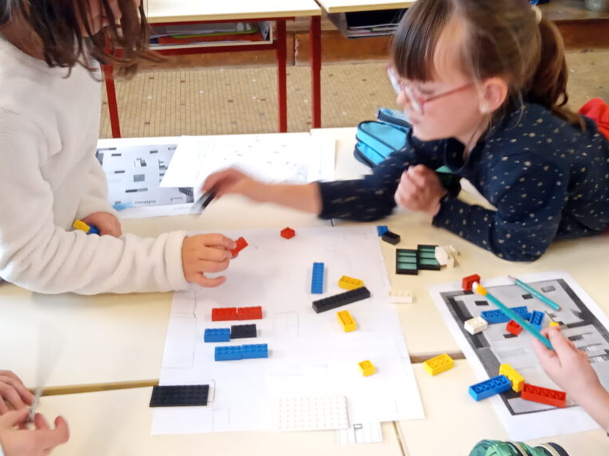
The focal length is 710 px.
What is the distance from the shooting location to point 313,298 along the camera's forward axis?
101cm

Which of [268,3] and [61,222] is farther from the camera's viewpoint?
[268,3]

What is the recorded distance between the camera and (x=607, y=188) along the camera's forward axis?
1.14 m

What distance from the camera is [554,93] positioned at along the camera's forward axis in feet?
3.80

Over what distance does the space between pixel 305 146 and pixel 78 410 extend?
884 mm

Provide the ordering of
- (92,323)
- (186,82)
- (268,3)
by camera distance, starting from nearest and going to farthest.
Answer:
(92,323), (268,3), (186,82)

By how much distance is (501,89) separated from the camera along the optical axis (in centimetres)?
108

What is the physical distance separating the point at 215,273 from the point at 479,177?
0.47 metres

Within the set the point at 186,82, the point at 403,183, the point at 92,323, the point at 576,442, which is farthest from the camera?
the point at 186,82

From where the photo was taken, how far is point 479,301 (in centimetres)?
101

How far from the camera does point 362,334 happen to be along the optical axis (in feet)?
3.12

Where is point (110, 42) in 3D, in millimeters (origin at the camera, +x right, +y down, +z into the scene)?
(-288, -276, 1054)

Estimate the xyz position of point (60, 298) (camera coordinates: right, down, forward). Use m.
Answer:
(-0.35, 0.10, 1.03)

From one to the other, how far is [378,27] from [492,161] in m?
1.69

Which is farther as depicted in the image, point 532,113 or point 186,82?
point 186,82

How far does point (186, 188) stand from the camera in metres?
1.43

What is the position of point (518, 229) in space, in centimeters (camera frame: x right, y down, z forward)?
(33, 0, 109)

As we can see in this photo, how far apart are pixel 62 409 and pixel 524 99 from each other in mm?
825

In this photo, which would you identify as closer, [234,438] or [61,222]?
[234,438]

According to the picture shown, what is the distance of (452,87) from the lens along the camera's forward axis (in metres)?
1.09

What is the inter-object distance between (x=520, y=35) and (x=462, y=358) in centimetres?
52

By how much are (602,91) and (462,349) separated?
9.62ft

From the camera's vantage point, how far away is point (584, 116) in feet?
4.23
